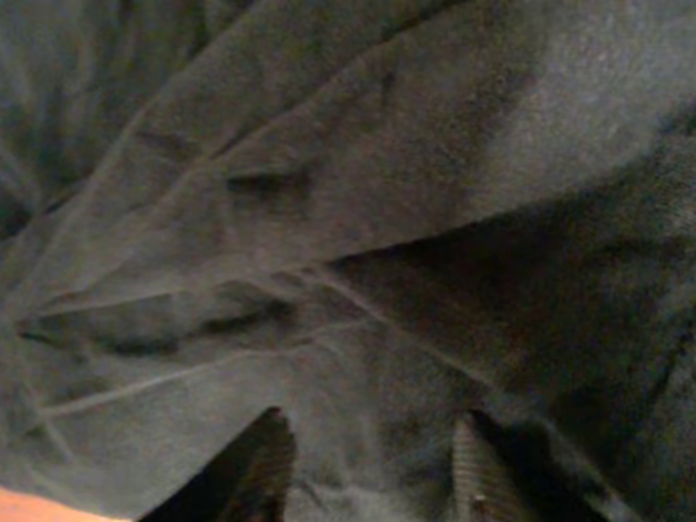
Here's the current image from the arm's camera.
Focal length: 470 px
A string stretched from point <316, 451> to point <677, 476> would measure 9 cm.
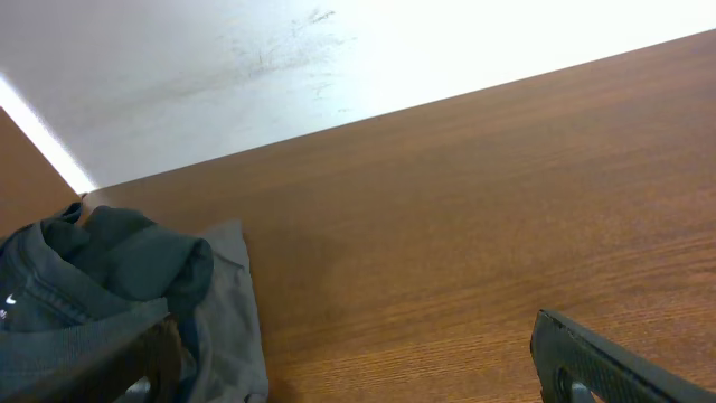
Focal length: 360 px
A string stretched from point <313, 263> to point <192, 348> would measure 14 cm.
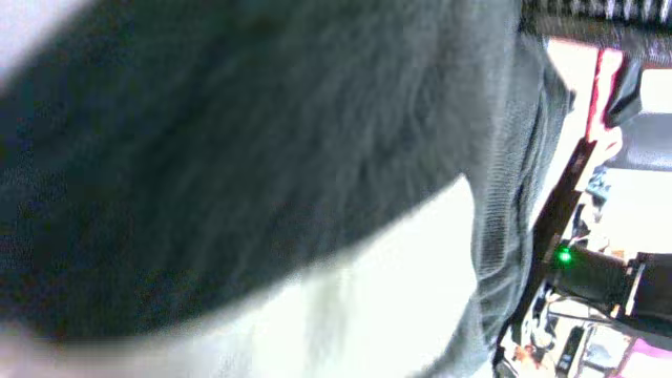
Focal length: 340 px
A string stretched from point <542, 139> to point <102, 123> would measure 28 cm.
